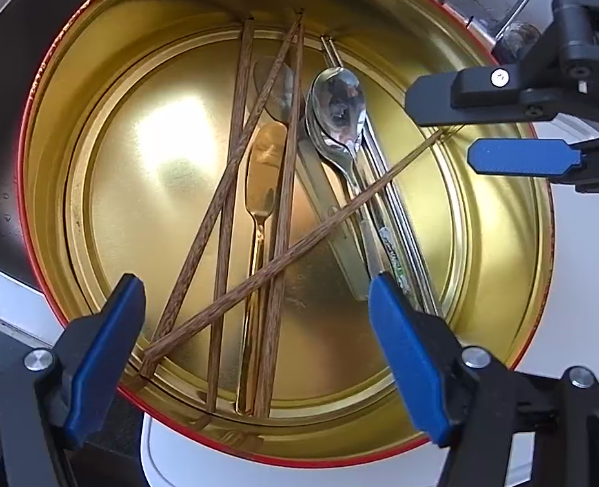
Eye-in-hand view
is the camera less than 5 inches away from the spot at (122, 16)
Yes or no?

no

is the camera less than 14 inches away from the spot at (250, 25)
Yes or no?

yes

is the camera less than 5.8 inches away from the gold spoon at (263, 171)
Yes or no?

no

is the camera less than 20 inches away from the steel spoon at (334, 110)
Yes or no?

yes

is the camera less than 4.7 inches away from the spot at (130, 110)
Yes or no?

no

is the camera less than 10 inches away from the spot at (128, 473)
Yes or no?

yes

